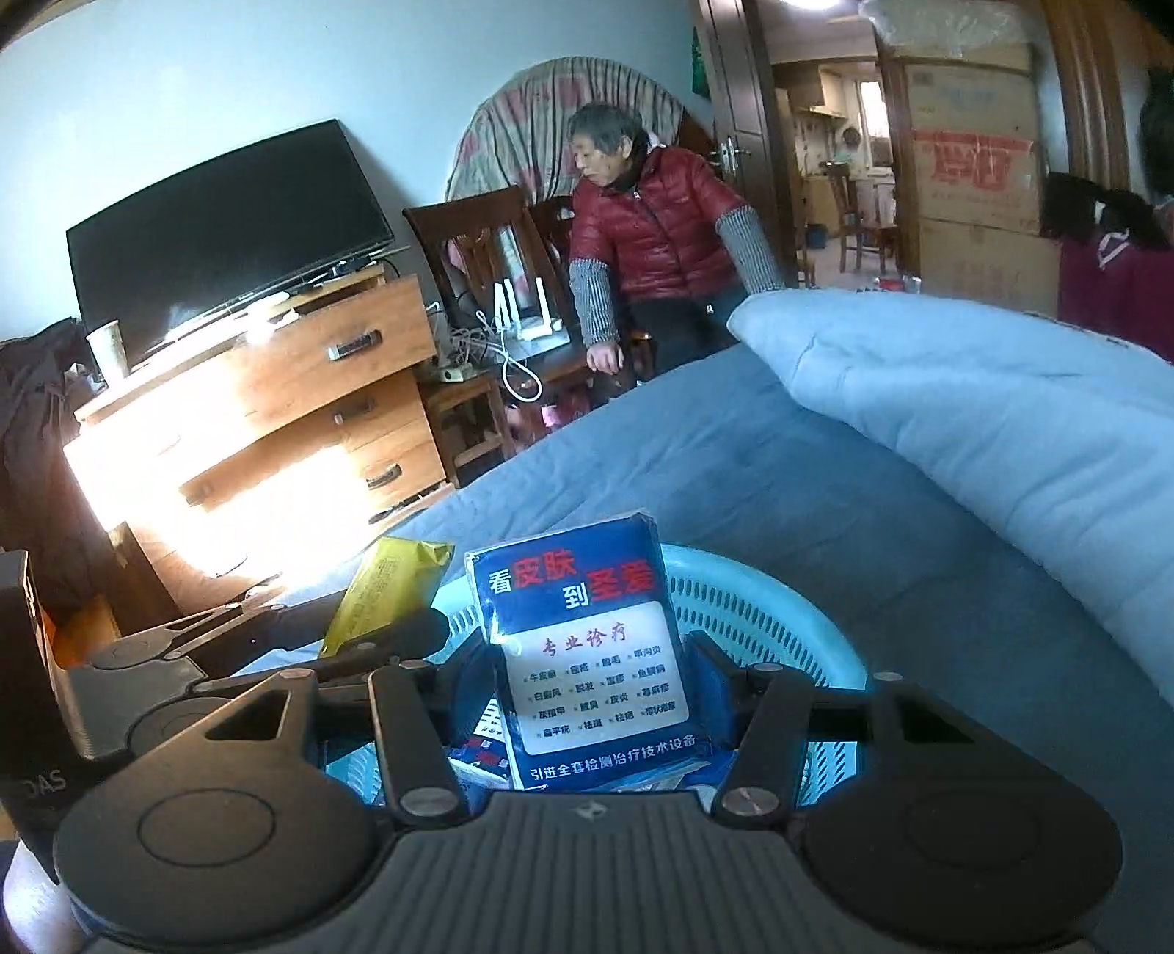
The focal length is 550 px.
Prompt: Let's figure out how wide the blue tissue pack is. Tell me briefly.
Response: The real width of the blue tissue pack is roughly 44 mm.

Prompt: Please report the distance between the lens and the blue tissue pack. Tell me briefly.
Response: The camera is separated from the blue tissue pack by 128 mm.

